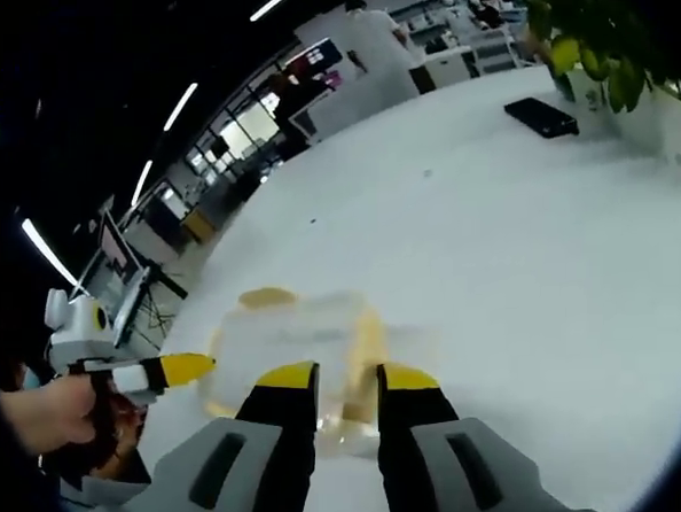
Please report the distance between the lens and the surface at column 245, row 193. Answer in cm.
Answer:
480.6 centimeters
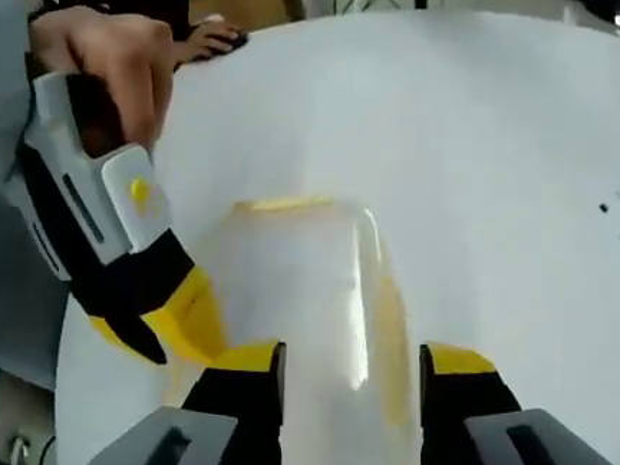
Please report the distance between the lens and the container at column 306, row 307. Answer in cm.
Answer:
21.4 centimeters
